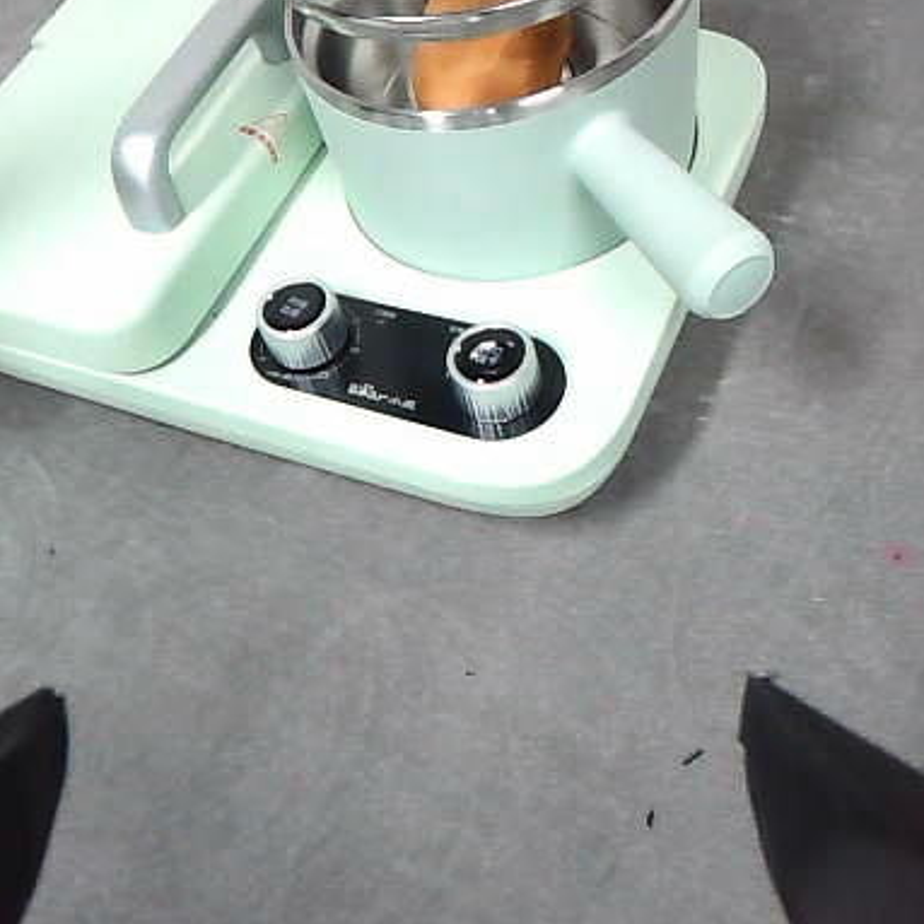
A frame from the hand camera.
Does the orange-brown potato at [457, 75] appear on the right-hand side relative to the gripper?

yes

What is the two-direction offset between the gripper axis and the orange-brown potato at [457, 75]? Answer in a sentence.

To line the gripper up with the orange-brown potato at [457, 75] in its own frame, it should move 2.0 cm to the right and 5.9 cm up.

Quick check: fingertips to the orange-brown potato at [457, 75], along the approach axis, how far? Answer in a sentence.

Along the gripper's pointing direction, the orange-brown potato at [457, 75] lies ahead of the fingertips by 32.6 cm.

